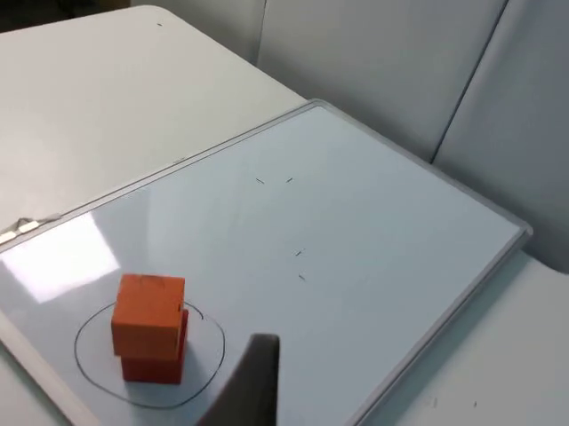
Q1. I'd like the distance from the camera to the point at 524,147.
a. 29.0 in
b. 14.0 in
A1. a.

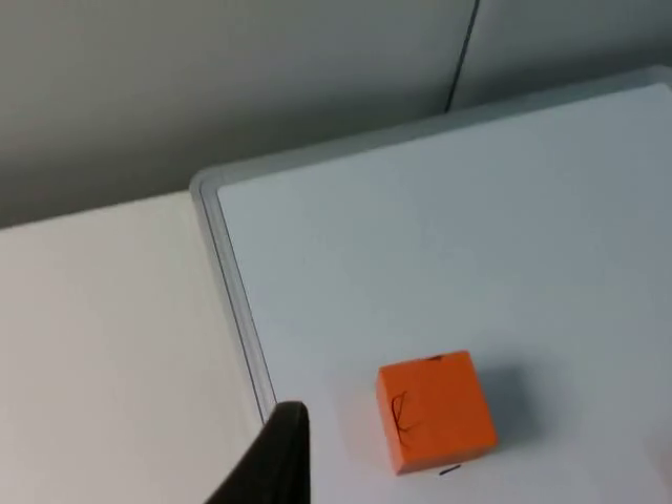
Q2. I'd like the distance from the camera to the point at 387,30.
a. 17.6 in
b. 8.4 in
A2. a.

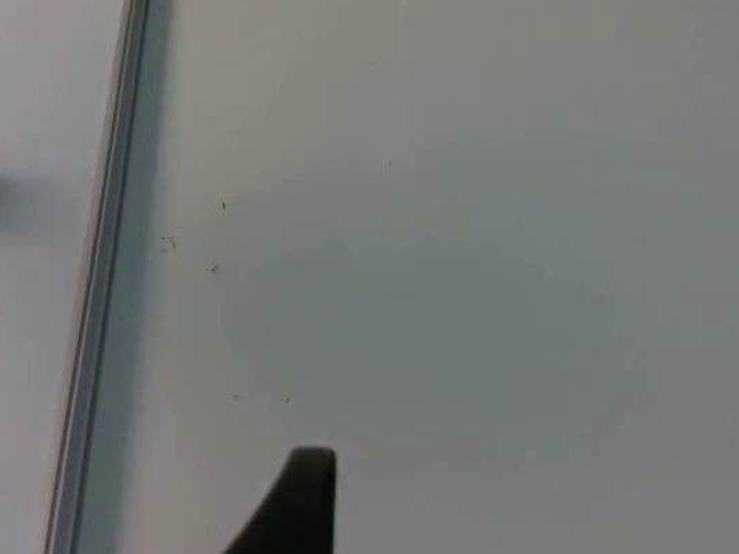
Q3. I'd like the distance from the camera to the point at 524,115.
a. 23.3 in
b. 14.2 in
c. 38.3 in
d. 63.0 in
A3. a.

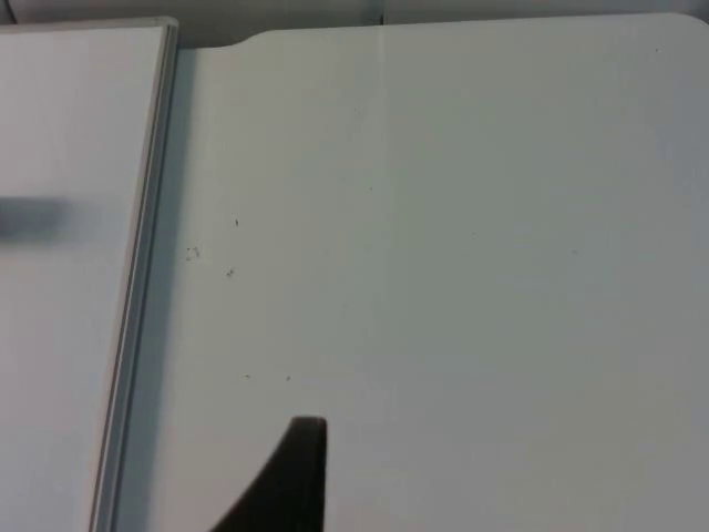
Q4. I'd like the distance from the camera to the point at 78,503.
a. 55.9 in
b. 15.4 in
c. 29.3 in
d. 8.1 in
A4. b.

